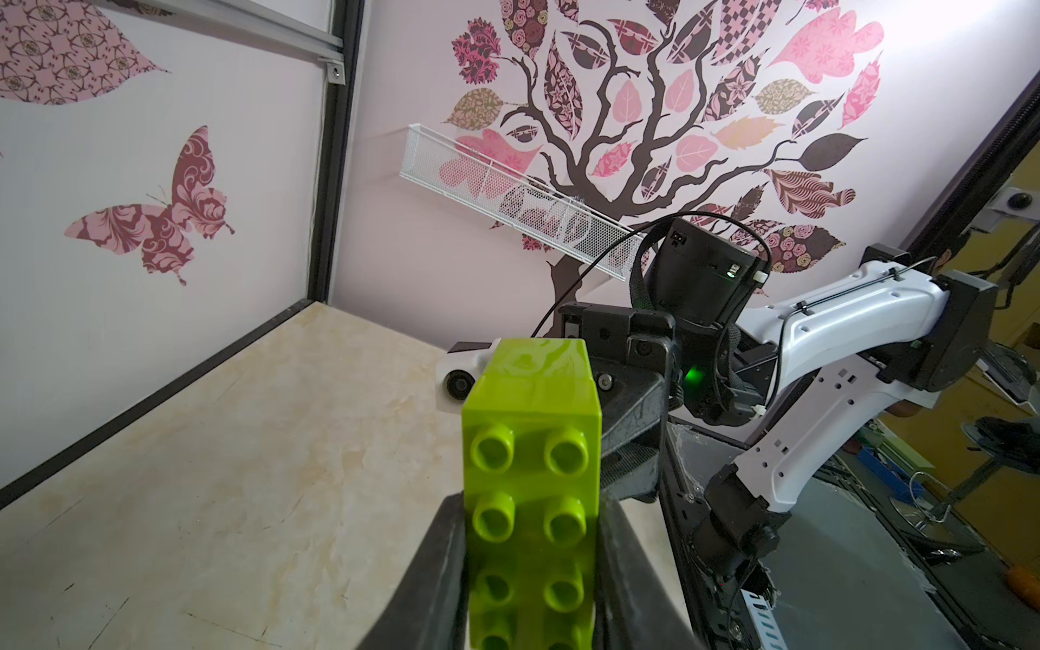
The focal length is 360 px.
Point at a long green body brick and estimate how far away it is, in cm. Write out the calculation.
Location: (532, 416)
Edge pixels: (464, 494), (598, 494)
Size in the image = 598 - 464 = 134 px
Physical size ≈ 3.0 cm
Depth = focal length * physical size / size in the image = 360 * 3.0 / 134 = 8.1 cm
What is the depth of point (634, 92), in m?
0.634
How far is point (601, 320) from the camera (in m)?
0.207
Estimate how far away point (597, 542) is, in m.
0.081
